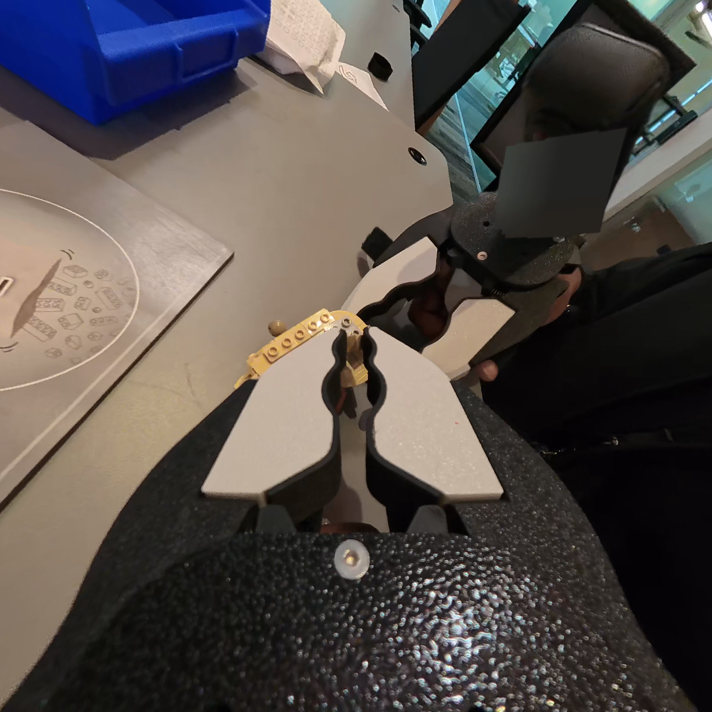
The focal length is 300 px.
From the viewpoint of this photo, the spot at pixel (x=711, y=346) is 214 mm away.
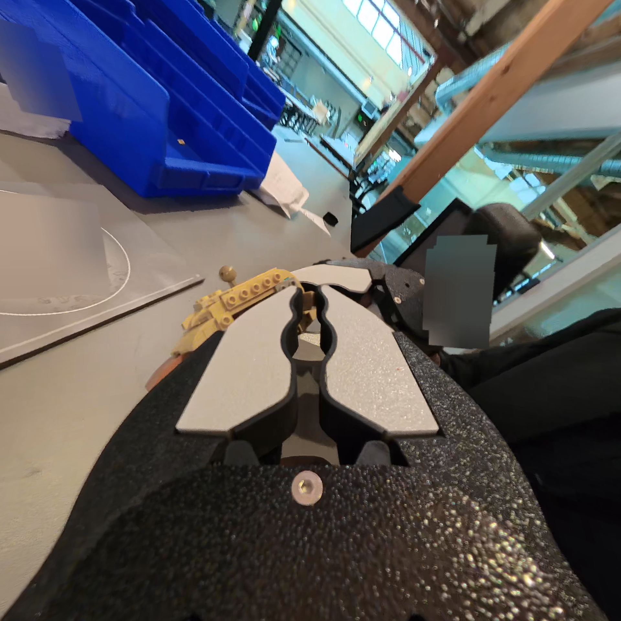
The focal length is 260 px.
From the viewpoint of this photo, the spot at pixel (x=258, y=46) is 1141 mm away.
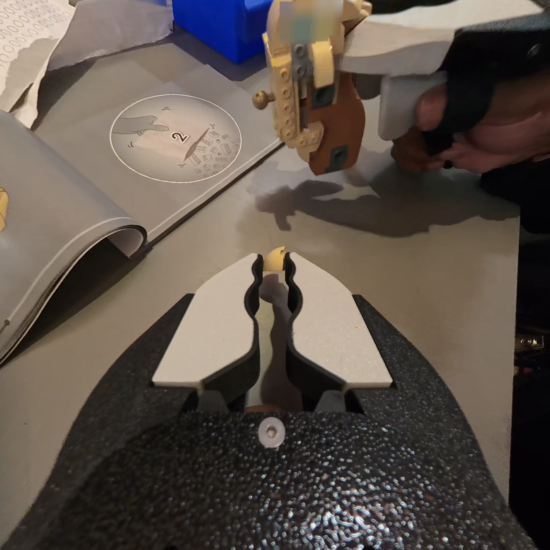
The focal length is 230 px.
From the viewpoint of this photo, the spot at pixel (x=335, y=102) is 142 mm away.
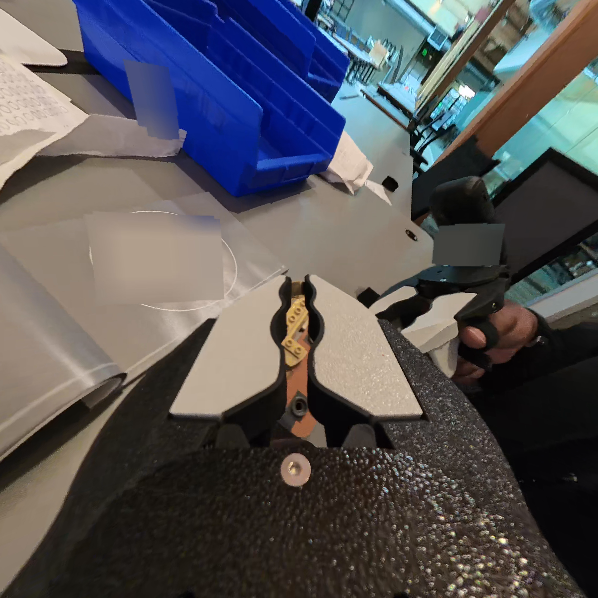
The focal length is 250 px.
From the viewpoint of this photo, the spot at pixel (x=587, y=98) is 3244 mm away.
